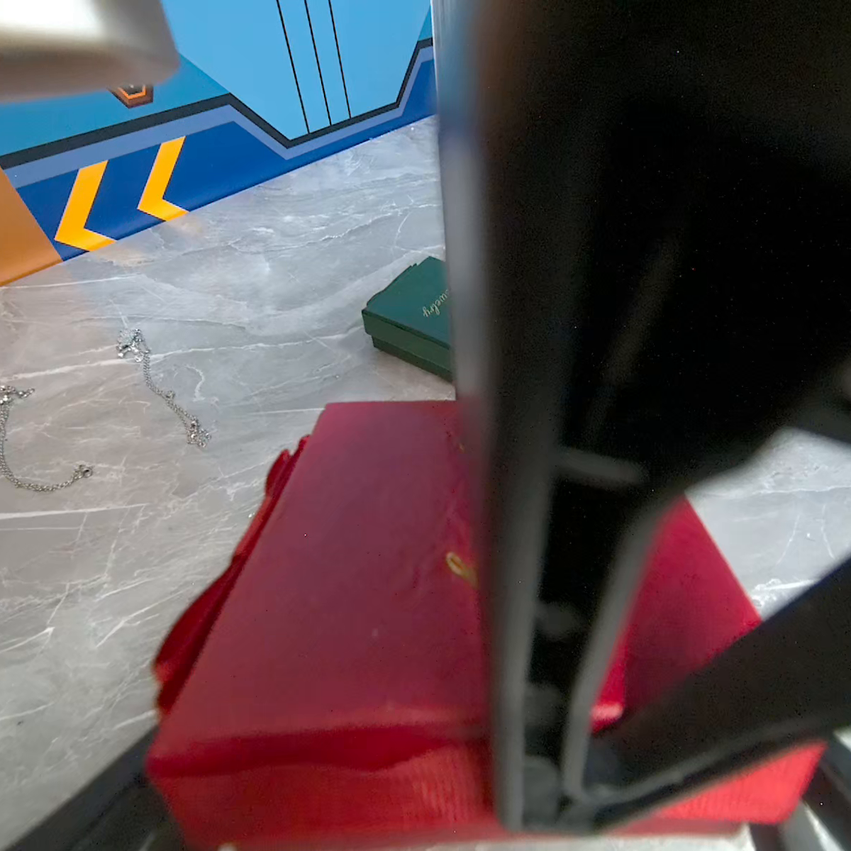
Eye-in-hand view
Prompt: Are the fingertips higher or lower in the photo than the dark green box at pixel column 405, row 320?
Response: lower

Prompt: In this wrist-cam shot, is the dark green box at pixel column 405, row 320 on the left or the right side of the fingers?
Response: left

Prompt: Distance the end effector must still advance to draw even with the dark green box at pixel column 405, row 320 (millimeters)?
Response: 272 mm

